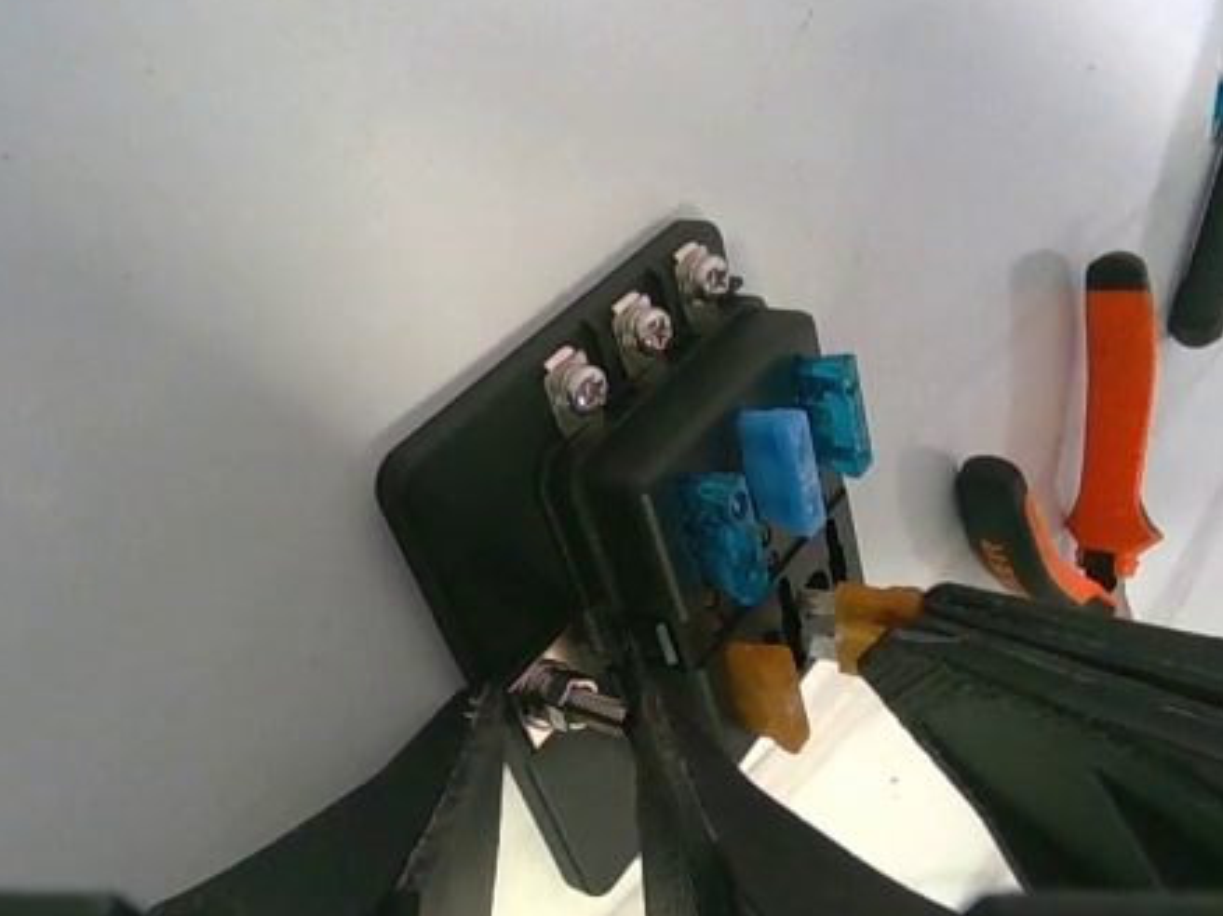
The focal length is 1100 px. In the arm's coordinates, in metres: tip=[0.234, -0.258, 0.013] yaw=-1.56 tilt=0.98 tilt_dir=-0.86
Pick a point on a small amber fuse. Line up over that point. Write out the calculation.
Small amber fuse: pixel (763, 671)
Where the gripper would land: (520, 697)
Error right in the image ≈ 0.028 m
Error up in the image ≈ 0.002 m
Image right, in the arm's axes = (cos(yaw), sin(yaw)) = (cos(-1.56), sin(-1.56)) = (0.011, -1.000)
Image up, in the arm's axes = (-sin(yaw), cos(yaw)) = (1.000, 0.011)
Move = error right * image right + error up * image up = 0.028 * (0.011, -1.000) + 0.002 * (1.000, 0.011) = (0.002, -0.028) m
New position = tip + move = (0.234, -0.258) + (0.002, -0.028) = (0.236, -0.286) m
Distance to move = sqrt(0.002^2 + (-0.028)^2) = 0.028 m
Lined up to begin with (within 0.02 m)? 0.028 >= 0.02, so no
